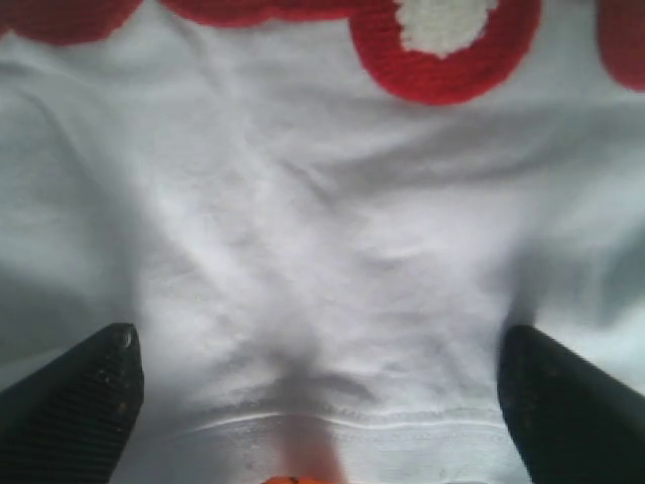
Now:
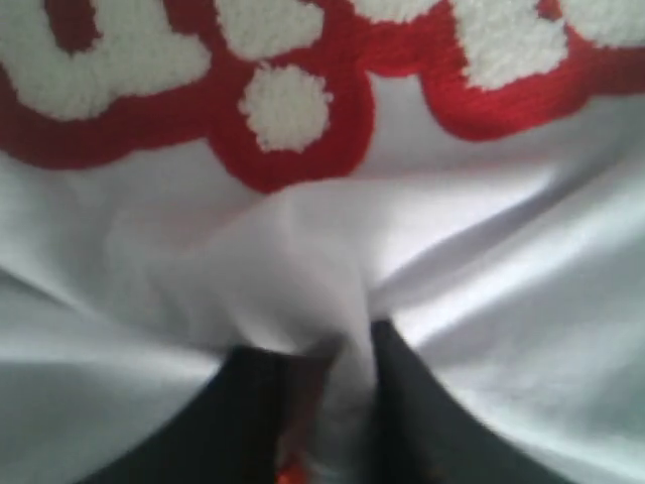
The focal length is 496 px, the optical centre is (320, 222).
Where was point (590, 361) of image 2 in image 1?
[640, 320]
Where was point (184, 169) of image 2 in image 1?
[317, 46]
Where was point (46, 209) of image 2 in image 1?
[182, 53]
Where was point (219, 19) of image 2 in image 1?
out of view
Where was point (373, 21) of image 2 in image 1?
out of view
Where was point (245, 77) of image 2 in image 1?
out of view
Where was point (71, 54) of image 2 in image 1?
out of view
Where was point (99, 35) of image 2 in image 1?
out of view
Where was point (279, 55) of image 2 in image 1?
out of view
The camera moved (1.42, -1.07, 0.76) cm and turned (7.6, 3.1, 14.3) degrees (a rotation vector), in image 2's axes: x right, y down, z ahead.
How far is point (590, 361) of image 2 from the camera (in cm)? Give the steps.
Match in image 1: (640, 320)
Lens distortion: small
Corrected for the turn = (640, 320) rotated by (-7.6, -3.1, -14.3) degrees = (633, 306)
Parallax in y = 306 - 361 = -55 px
Pixels from centre = 306 - 222 = 84 px
Depth = (focal length · move down - pixels from centre · move ahead) / parallax = (496 · (-1.07) - 84 · 0.76) / (-55) = (-530.72 - 63.84) / (-55) = -594.56 / (-55) = 10.8 cm
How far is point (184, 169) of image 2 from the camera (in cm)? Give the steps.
Match in image 1: (317, 46)
Lens distortion: small
Corrected for the turn = (317, 46) rotated by (-7.6, -3.1, -14.3) degrees = (257, 125)
Parallax in x = 257 - 184 = 73 px
Pixels from centre = 257 - 320 = -63 px
Depth = (focal length · move right - pixels from centre · move ahead) / parallax = (496 · 1.42 - (-63) · 0.76) / 73 = (704.32 - (-47.88)) / 73 = 752.2 / 73 = 10.3 cm
